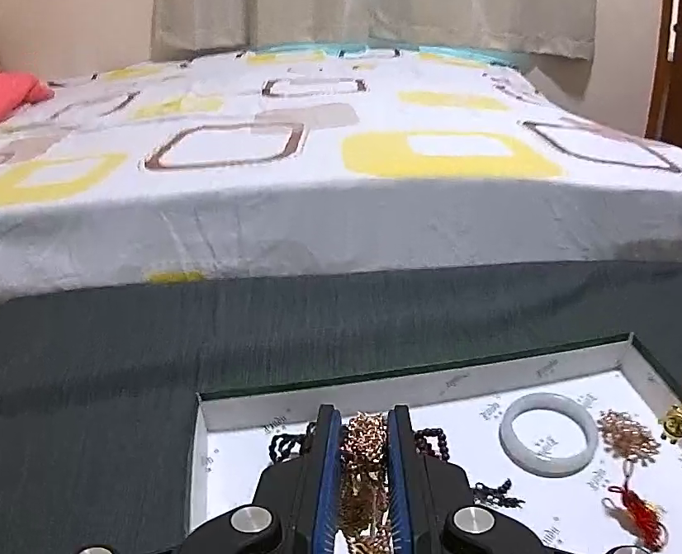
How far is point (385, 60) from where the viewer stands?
1446 mm

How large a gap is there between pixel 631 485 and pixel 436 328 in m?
0.218

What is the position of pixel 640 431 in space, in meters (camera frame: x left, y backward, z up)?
(-0.206, -0.297, -0.106)

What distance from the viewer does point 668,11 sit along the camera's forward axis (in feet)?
5.305

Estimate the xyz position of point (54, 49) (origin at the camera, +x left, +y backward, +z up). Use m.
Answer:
(1.163, -1.670, 0.925)

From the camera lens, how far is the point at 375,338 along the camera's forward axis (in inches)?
16.84

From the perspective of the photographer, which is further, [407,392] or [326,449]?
[407,392]

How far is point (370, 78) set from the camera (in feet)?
3.783

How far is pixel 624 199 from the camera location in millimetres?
523

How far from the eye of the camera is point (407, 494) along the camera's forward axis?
8.4 cm

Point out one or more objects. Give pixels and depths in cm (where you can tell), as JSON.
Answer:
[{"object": "bed", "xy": [282, 177], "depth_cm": 55.0}, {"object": "gold chain", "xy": [362, 491]}, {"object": "red tassel", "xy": [641, 512], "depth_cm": 23.4}, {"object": "small gold charm", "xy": [676, 425], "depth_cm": 14.4}, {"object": "dark cloth", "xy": [35, 425], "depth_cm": 32.2}]

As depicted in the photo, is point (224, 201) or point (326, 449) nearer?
point (326, 449)

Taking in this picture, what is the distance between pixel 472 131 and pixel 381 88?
37.9cm

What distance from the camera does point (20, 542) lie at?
235mm

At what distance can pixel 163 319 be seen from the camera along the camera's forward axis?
0.460 m

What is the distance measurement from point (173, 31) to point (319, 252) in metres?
1.537

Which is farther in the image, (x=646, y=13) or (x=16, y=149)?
(x=646, y=13)

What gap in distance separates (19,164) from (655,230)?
94.2 centimetres
